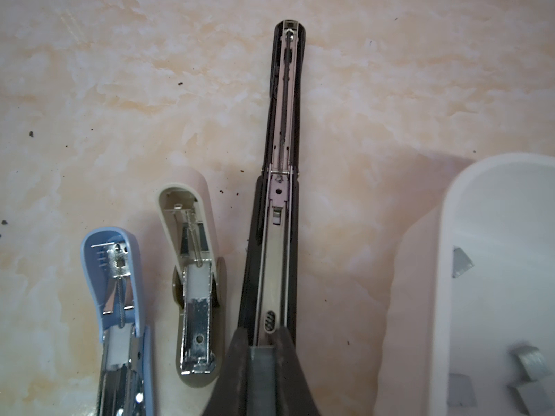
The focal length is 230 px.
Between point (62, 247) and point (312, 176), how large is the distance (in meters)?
0.19

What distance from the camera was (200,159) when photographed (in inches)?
7.22

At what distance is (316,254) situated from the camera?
16.3 centimetres

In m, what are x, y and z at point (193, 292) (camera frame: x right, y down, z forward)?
(-0.048, 0.045, 0.128)

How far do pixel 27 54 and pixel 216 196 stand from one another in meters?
0.24

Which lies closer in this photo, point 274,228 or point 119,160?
point 274,228

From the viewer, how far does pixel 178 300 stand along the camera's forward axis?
128mm

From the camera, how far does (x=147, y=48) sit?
223 millimetres

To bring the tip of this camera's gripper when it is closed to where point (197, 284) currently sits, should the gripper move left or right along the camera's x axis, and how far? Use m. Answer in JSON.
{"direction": "left", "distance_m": 0.037}

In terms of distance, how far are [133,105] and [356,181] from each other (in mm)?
200

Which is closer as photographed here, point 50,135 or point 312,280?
point 312,280

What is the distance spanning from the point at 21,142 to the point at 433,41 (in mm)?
391

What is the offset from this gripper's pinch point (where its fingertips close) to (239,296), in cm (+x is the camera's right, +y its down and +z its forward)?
(-1.6, 0.3, 5.6)

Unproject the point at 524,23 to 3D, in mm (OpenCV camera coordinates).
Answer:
(257, -182, 267)

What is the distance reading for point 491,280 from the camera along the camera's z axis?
16.4 centimetres

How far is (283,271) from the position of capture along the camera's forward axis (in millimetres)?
130

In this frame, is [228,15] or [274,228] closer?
[274,228]

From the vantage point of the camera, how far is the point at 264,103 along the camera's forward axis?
0.680ft

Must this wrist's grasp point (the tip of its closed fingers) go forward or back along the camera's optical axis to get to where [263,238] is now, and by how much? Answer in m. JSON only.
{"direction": "forward", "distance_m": 0.042}

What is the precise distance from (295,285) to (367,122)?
148mm

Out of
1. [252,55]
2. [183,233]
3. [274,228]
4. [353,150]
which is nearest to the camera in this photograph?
[183,233]

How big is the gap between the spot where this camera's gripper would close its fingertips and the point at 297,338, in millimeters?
59

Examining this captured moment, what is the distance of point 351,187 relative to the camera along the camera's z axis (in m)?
0.18

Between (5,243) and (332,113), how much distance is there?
0.27 metres

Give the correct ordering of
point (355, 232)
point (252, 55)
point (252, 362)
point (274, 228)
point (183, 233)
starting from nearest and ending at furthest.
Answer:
point (252, 362) → point (183, 233) → point (274, 228) → point (355, 232) → point (252, 55)

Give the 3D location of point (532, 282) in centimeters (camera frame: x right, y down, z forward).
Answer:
(16.5, 4.5, 16.5)

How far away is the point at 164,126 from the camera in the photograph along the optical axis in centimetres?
19.2
